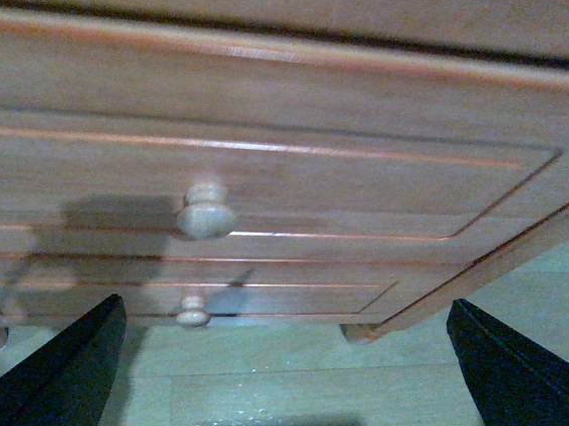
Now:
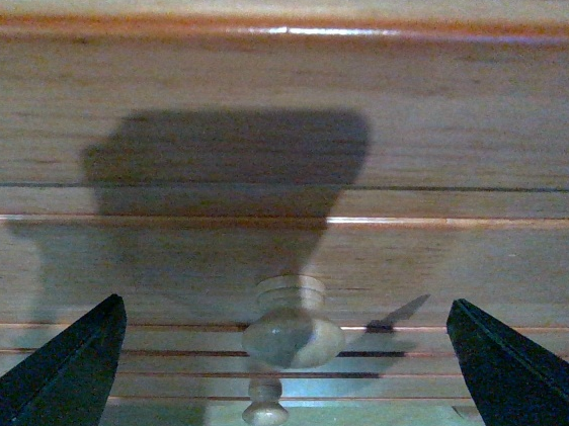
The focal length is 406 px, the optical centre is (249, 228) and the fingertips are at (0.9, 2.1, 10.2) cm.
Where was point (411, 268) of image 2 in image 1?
[277, 179]
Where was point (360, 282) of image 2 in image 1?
[246, 185]
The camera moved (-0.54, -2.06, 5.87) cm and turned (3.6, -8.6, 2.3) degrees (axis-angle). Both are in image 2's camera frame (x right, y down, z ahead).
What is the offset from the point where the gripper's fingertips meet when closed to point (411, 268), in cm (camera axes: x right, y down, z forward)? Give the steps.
Match in image 1: (277, 179)
Lens distortion: small
With the camera's turn undone = (277, 179) rotated by (-3.6, 8.6, -2.3) degrees = (337, 202)
Shift in x = 337 - 411 = -74 px
Pixels from centre = 337 - 249 = 88 px
Depth = (focal length * move right - pixels from centre * move ahead) / shift = (406 * (-0.54) - 88 * 5.87) / (-74) = (-219.24 - 516.56) / (-74) = -735.8 / (-74) = 9.9 cm
Right of the camera = (x - centre x) * depth / focal length = (411 - 249) * 9.9 / 406 = 4.0 cm
Down from the camera = (y - centre y) * depth / focal length = (268 - 228) * 9.9 / 406 = 1.0 cm
Offset = (right, down, depth) - fingertips = (4.0, 1.0, 9.9) - (0.9, 2.1, 10.2) = (3.1, -1.1, -0.3) cm
Between the fingers? maybe
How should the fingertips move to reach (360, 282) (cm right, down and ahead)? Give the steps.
Match in image 1: (246, 185)
Lens distortion: small
With the camera's turn undone = (246, 185) rotated by (-3.6, 8.6, -2.3) degrees = (306, 209)
Shift in y = 209 - 282 = -73 px
Pixels from centre = 209 - 228 = -19 px
Depth = (focal length * move down - pixels from centre * move ahead) / shift = (406 * (-2.06) - (-19) * 5.87) / (-73) = (-836.36 - (-111.53)) / (-73) = -724.83 / (-73) = 9.9 cm
Right of the camera = (x - centre x) * depth / focal length = (360 - 249) * 9.9 / 406 = 2.7 cm
Down from the camera = (y - centre y) * depth / focal length = (282 - 228) * 9.9 / 406 = 1.3 cm
Offset = (right, down, depth) - fingertips = (2.7, 1.3, 9.9) - (0.9, 2.1, 10.2) = (1.8, -0.8, -0.3) cm
Between the fingers? yes
